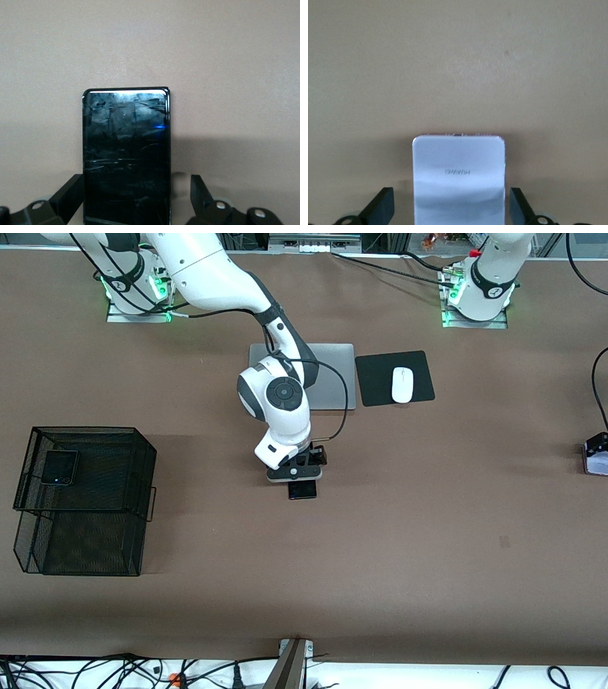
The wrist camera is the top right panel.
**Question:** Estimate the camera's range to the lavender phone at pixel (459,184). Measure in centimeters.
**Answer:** about 15.4 centimeters

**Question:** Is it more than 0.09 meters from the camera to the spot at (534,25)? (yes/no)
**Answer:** yes

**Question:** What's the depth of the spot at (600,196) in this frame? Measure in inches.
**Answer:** about 6.3 inches

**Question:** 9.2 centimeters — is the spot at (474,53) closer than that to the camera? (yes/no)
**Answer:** no

